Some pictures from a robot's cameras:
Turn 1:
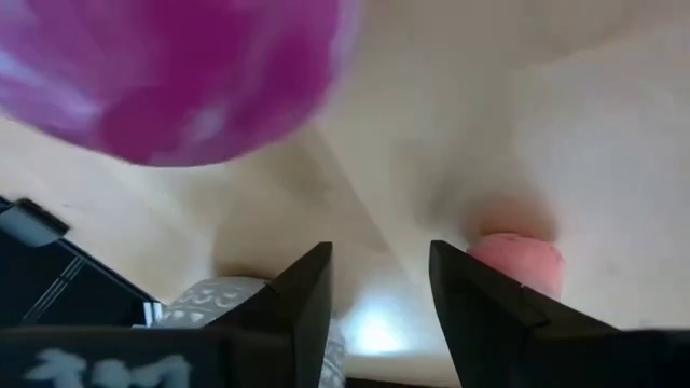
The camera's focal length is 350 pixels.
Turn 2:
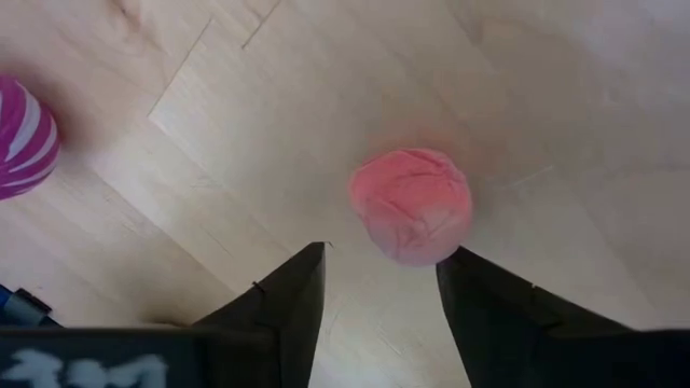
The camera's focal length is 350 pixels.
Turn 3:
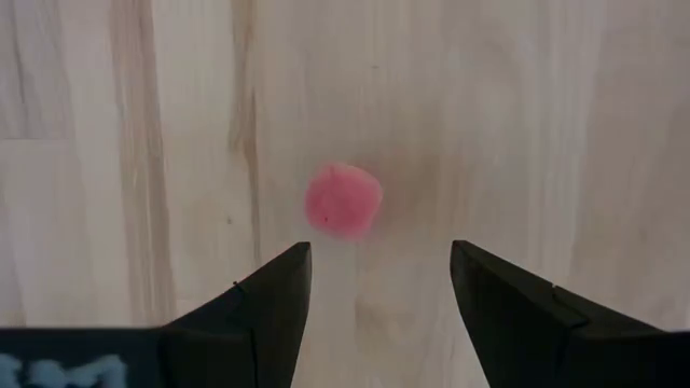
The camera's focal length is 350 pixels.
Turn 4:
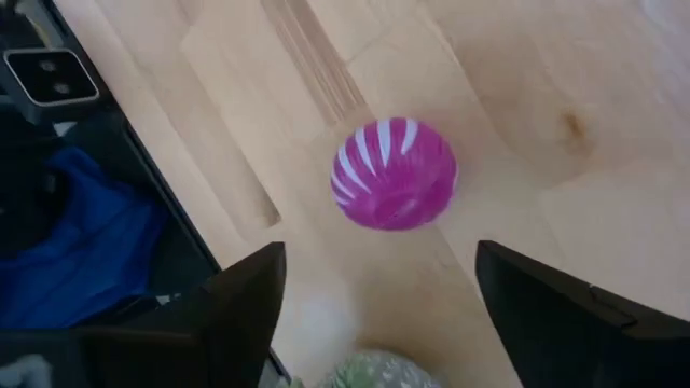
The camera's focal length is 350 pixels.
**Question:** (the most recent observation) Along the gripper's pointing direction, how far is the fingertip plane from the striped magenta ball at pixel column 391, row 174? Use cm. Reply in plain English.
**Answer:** 3.1 cm forward.

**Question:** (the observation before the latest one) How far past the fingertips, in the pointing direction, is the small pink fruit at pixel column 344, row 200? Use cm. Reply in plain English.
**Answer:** 3.9 cm from the fingertips.

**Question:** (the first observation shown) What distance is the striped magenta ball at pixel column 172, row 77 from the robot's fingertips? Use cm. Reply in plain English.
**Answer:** 8.3 cm.

